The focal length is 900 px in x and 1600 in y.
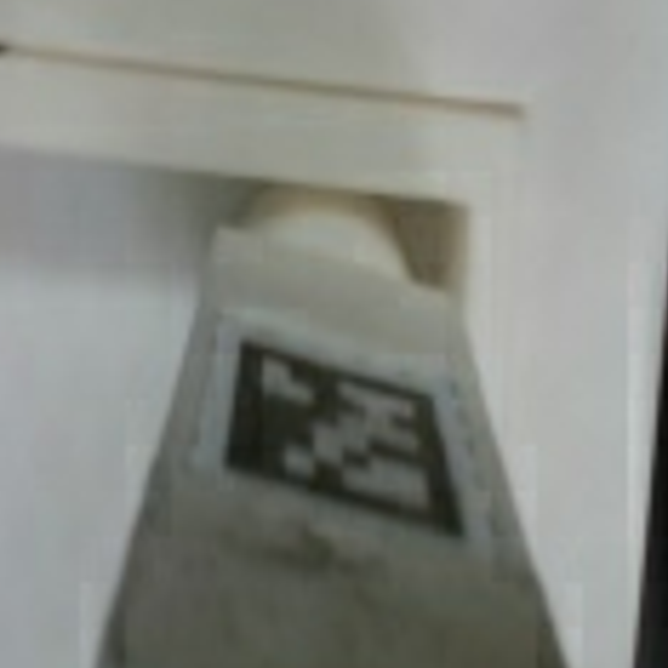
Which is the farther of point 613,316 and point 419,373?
point 613,316

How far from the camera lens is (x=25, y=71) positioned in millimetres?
115

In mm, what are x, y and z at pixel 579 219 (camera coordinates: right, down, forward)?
(32, -8, 119)

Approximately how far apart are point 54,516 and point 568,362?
0.281 ft

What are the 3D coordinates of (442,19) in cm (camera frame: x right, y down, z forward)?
(1.4, -2.3, 11.5)

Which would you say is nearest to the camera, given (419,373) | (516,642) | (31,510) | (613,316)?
(516,642)

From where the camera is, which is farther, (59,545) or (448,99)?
(59,545)

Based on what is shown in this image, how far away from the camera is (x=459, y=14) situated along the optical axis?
0.115m

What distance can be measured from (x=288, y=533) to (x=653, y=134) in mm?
70

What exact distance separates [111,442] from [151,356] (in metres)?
0.011

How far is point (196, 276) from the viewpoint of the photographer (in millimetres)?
147

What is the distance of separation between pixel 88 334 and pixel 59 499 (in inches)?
0.68

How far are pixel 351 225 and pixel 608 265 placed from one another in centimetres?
3.4

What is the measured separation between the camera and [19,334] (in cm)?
14.7

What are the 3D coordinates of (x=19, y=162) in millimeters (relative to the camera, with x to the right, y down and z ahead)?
(-50, -15, 143)

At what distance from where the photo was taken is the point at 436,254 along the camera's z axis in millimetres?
127

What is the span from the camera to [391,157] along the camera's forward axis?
0.386 feet

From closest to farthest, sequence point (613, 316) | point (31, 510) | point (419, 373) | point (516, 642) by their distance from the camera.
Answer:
point (516, 642) → point (419, 373) → point (613, 316) → point (31, 510)

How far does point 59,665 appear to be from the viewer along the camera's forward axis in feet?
0.510

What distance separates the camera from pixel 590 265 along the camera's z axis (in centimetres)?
12.0

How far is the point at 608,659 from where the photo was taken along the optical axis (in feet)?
0.419

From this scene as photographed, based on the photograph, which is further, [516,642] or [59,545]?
[59,545]

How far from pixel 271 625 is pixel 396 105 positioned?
0.209 ft
